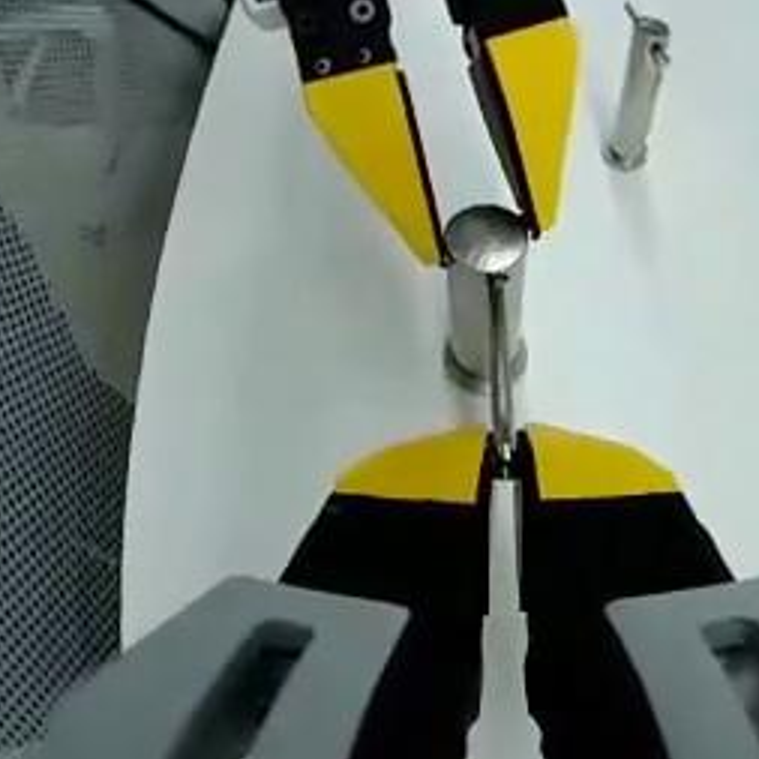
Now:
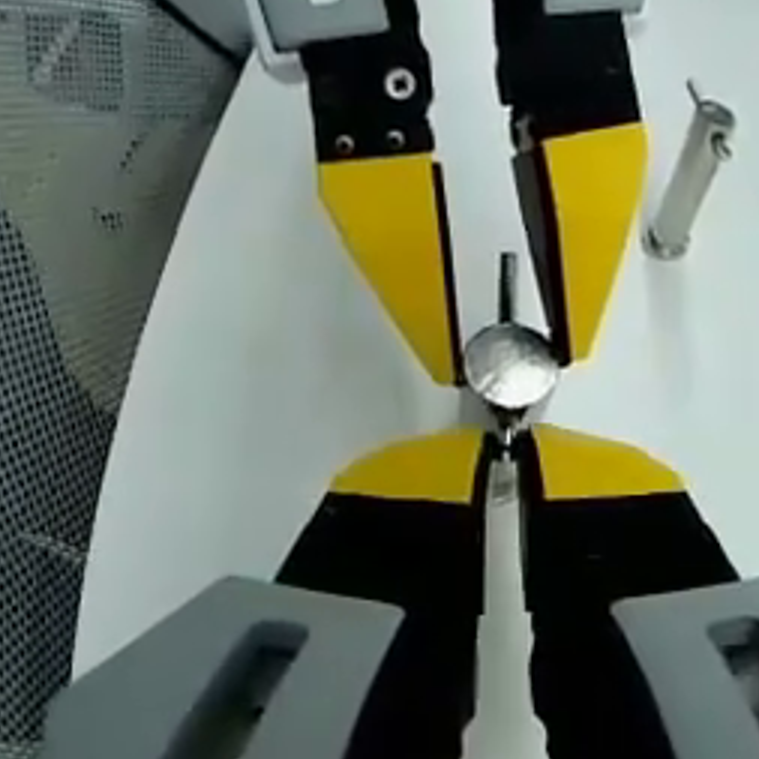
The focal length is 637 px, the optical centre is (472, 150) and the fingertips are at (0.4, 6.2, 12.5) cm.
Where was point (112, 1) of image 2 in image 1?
[78, 18]
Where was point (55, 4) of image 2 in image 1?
[22, 27]
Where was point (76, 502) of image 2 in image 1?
[107, 498]
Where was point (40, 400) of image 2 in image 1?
[63, 398]
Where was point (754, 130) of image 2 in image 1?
[698, 48]
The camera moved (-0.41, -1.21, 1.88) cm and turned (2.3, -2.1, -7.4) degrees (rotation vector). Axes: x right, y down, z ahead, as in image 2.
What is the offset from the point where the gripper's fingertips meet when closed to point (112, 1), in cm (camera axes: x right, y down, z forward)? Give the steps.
Match in image 1: (78, 18)
Lens distortion: too large to triangulate
Estimated depth ≈ 23.5 cm
Right of the camera ≈ -15.4 cm
Down from the camera ≈ -6.4 cm
Offset = (right, down, depth) - fingertips = (-15.4, -6.4, 23.5) - (0.4, 6.2, 12.5) = (-15.8, -12.6, 11.0) cm
Is that point where the fingertips would close? no
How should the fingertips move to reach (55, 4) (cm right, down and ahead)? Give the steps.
Match in image 1: (22, 27)
Lens distortion: too large to triangulate
Estimated depth ≈ 20.8 cm
Right of the camera ≈ -16.5 cm
Down from the camera ≈ -5.8 cm
Offset = (right, down, depth) - fingertips = (-16.5, -5.8, 20.8) - (0.4, 6.2, 12.5) = (-16.9, -12.0, 8.3) cm
Is that point where the fingertips would close? no
